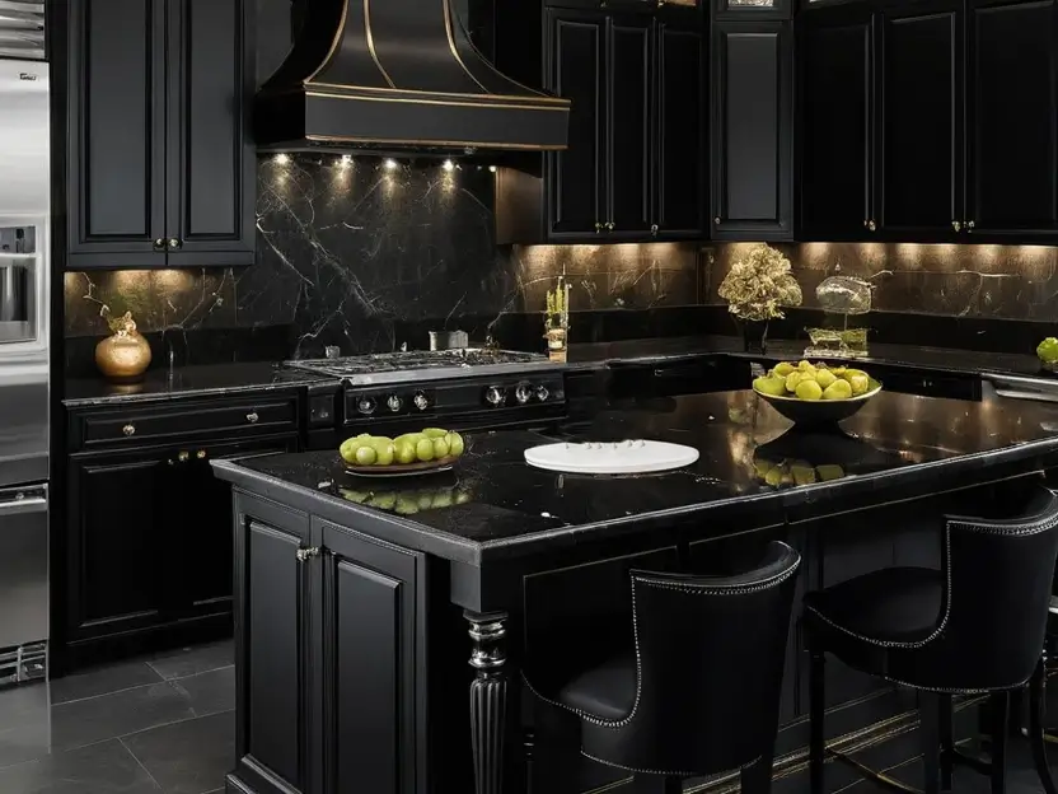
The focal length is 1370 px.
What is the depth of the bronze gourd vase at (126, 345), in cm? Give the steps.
Opposite edges: (127, 311), (127, 380)
Actual span ≈ 28.8 cm
Span in pixels = 380 - 311 = 69 px
Depth = focal length * actual span / span in pixels = 1370 * 28.8 / 69 = 571.8 cm
